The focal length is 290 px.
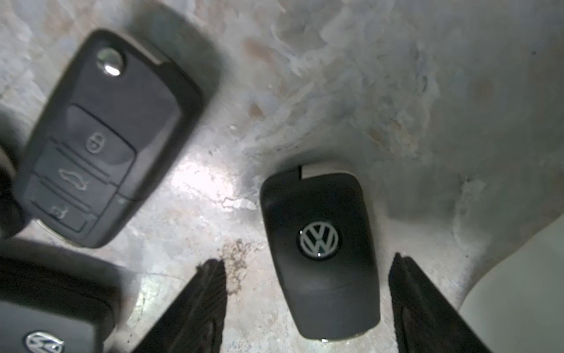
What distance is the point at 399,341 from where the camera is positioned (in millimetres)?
93

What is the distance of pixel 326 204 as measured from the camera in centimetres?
9.3

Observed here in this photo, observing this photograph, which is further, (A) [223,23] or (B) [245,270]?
(B) [245,270]

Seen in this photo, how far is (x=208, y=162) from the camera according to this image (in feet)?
0.341

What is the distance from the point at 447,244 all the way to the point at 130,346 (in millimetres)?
133

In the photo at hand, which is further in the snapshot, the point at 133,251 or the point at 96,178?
the point at 133,251

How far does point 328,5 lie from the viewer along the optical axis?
86mm

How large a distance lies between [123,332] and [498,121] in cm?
16.0

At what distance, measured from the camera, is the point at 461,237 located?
0.111 m

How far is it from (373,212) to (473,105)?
0.159 ft

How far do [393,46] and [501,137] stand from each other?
0.161 ft

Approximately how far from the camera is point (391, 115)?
96 mm

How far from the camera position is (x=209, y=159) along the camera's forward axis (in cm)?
10.4

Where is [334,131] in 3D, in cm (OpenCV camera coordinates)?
(1.8, -1.4, 9.9)

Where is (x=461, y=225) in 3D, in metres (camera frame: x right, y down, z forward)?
(0.067, 0.017, 0.109)

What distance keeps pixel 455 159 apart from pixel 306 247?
0.059 m

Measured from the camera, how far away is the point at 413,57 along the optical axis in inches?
3.54

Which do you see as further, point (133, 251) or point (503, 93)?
point (133, 251)

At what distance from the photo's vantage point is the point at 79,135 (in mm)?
88

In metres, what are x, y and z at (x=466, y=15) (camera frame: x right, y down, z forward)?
(0.058, -0.047, 0.085)

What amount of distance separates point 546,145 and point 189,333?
125 millimetres
